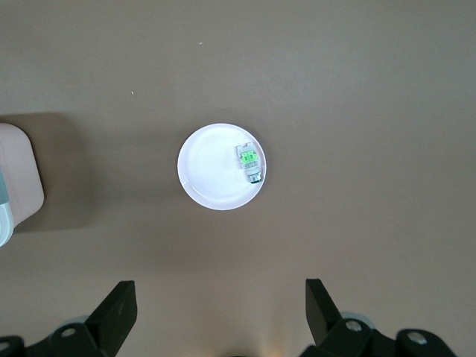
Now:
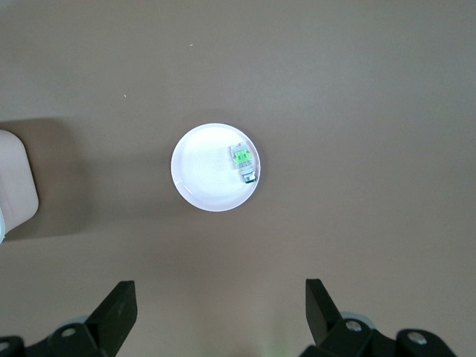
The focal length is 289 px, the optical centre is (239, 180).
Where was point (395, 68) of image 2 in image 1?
[403, 74]
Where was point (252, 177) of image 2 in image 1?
[258, 178]
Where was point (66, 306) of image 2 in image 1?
[71, 297]
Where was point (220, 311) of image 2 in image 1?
[221, 305]
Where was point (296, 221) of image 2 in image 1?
[298, 221]
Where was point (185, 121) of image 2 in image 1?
[193, 120]
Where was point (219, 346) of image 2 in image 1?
[219, 337]
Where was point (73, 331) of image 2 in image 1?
on the gripper
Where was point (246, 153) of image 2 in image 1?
[252, 154]
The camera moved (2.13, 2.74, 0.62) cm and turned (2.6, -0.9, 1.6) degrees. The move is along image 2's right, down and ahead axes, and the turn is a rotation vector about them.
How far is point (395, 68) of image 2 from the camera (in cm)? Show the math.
Match in image 1: (403, 74)
Lens distortion: small
Without the rotation = (403, 74) rotated by (-2.6, 0.9, -1.6) degrees = (404, 83)
Shift in y = 83 − 68 = 15 px
Pixels from centre = 83 − 180 = -97 px
Depth = (focal length × move down − pixels from centre × move ahead) / shift = (289 × 2.74 − (-97) × 0.62) / 15 = (791.86 − (-60.14)) / 15 = 852 / 15 = 56.8 cm
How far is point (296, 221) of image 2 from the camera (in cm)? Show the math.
Match in image 1: (298, 221)
Lens distortion: small
Without the rotation = (298, 221) rotated by (-2.6, 0.9, -1.6) degrees = (305, 233)
Shift in y = 233 − 221 = 12 px
Pixels from centre = 233 − 180 = 53 px
Depth = (focal length × move down − pixels from centre × move ahead) / shift = (289 × 2.74 − 53 × 0.62) / 12 = (791.86 − 32.86) / 12 = 759 / 12 = 63.2 cm
